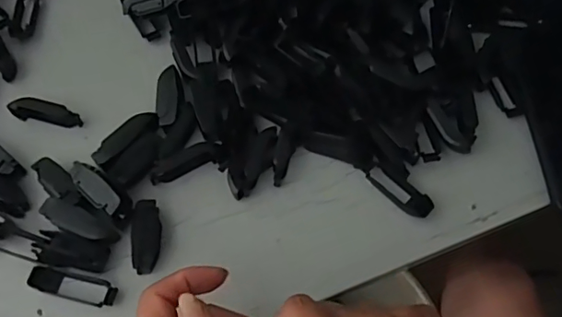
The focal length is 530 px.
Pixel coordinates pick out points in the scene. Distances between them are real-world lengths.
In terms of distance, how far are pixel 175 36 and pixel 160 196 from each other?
140mm

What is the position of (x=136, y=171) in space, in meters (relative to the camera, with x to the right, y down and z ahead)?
(-0.103, 0.010, 0.377)

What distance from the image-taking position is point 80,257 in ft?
1.133

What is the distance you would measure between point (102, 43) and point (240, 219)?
0.205m

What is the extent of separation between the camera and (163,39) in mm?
445

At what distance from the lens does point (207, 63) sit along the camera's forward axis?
0.425m

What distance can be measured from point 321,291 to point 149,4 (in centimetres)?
26.9

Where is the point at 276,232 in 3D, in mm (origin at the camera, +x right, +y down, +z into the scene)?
(-3, 52, 371)

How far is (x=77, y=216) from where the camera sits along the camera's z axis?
358mm

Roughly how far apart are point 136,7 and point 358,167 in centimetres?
22.7

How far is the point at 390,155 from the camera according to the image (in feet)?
1.261

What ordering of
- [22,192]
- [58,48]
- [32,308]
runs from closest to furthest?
1. [32,308]
2. [22,192]
3. [58,48]

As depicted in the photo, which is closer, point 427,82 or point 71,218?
point 71,218

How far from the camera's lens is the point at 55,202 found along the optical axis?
1.188ft

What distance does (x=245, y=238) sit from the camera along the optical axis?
1.210ft

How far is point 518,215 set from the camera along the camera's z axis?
1.244 ft

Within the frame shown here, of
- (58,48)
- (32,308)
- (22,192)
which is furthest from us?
(58,48)

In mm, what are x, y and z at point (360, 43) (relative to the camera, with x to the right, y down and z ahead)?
(63, -90, 414)

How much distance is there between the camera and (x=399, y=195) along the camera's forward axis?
376 mm

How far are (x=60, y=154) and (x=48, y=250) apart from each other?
7.5 centimetres

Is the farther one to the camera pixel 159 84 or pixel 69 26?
pixel 69 26

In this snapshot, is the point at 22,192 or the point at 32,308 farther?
the point at 22,192

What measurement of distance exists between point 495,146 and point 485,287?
0.142 meters
